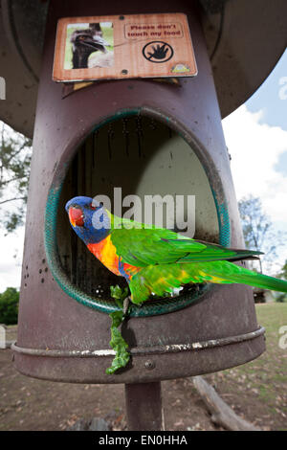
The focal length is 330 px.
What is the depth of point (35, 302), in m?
0.40
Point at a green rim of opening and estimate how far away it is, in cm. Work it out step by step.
Location: (111, 303)
Edge pixels: (44, 233), (209, 286)
Span in pixels = √((209 − 44)² + (286 − 233)²) = 173 px
Physical span ≈ 20.0 cm
Depth = focal length × physical span ÷ span in pixels = 330 × 20.0 ÷ 173 = 38.2 cm
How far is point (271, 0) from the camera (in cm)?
55.0
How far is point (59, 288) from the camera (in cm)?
38.7
